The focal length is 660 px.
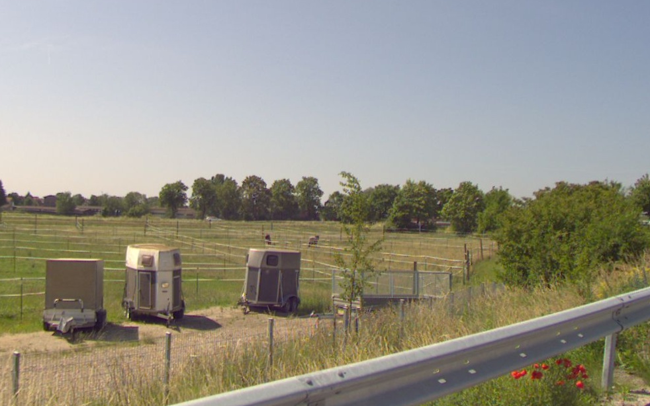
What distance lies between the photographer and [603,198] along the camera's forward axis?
32.8 m

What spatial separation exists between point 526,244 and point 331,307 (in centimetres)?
914

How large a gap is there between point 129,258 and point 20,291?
610 centimetres

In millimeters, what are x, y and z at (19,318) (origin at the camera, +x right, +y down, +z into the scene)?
(-11467, 4179, 23386)

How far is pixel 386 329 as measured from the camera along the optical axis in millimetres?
15426

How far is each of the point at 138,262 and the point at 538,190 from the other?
75.6 ft

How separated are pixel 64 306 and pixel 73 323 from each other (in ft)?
3.00

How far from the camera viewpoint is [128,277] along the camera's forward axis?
84.4 ft

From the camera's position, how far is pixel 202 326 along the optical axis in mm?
23502

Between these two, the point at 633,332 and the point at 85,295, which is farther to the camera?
the point at 85,295

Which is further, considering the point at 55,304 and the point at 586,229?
the point at 586,229

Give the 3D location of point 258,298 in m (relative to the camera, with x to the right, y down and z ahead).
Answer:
(-2.94, 4.00, 28.35)

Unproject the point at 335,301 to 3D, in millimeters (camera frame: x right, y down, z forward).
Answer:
(342, 3791, 26405)

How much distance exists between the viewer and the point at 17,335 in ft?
64.0

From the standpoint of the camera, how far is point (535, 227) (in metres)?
31.5

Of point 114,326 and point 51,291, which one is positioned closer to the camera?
point 51,291

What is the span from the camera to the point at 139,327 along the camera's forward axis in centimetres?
2250

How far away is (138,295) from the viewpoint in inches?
945

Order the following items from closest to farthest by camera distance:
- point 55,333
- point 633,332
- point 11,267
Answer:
1. point 633,332
2. point 55,333
3. point 11,267

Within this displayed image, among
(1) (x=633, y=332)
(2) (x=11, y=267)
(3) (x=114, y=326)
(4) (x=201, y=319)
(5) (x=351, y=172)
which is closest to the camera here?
(1) (x=633, y=332)

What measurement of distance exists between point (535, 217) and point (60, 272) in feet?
68.6

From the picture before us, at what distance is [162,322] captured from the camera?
78.8 feet

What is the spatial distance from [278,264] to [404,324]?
532 inches
